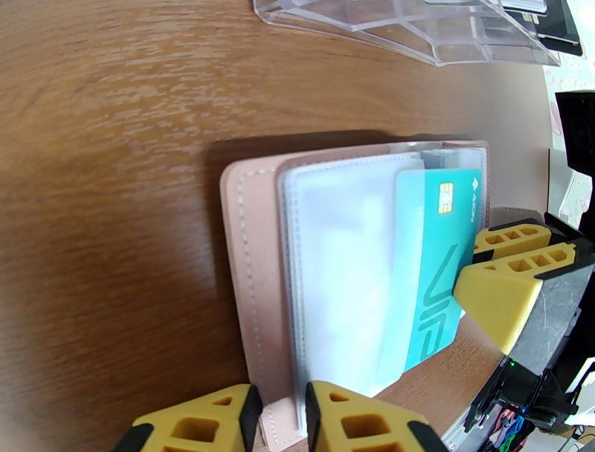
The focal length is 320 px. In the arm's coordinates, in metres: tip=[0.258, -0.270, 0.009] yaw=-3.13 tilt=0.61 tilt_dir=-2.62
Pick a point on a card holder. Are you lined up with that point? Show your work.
Card holder: at (249, 282)
Going straight down, the gripper lands at: (292, 387)
Error right in the picture ≈ -0.014 m
Error up in the picture ≈ 0.039 m
Picture right, in the arm's axes = (cos(yaw), sin(yaw)) = (cos(-3.13), sin(-3.13)) = (-1.000, -0.012)
Picture up, in the arm's axes = (-sin(yaw), cos(yaw)) = (0.012, -1.000)
Move = error right × picture right + error up × picture up = -0.014 × (-1.000, -0.012) + 0.039 × (0.012, -1.000) = (0.014, -0.039) m
Goal = tip + move = (0.258, -0.270) + (0.014, -0.039) = (0.272, -0.309) m
Length of the move = √(0.014² + (-0.039)²) = 0.041 m
Lined up (within 0.02 m)? 0.041 ≥ 0.02, so no
